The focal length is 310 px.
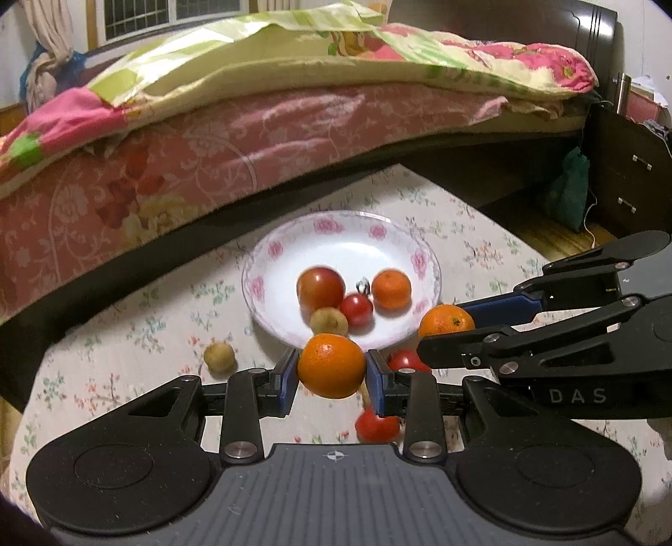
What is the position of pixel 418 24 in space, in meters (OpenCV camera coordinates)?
(0.464, -1.448, 1.257)

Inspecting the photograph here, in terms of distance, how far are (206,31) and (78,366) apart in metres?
0.415

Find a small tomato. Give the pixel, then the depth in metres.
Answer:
(357,310), 0.256 metres

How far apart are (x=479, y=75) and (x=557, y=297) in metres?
0.504

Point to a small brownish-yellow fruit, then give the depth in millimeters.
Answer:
(329, 321), 242 millimeters

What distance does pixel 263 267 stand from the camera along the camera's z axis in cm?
30.0

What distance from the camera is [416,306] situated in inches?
10.59

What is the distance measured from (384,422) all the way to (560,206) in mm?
1124

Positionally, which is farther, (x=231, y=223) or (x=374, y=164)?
(x=374, y=164)

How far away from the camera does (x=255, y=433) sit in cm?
6.7

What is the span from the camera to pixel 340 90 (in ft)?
1.135

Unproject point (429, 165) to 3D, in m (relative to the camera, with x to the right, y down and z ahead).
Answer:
(0.156, -0.197, 0.478)

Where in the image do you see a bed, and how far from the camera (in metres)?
[252, 139], 0.307 metres

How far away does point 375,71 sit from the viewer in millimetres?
350

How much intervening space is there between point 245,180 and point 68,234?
8.07 inches

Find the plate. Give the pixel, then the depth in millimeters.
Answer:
(269, 313), 263 millimeters

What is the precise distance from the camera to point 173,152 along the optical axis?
268 millimetres

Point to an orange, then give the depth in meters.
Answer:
(332,366), 0.133 meters

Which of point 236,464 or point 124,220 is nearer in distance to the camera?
point 236,464

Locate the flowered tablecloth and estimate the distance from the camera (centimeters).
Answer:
[126,328], 27.1 centimeters

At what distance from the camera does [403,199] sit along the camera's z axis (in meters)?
0.425

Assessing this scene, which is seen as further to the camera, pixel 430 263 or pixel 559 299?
pixel 430 263

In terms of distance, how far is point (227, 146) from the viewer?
0.296 m
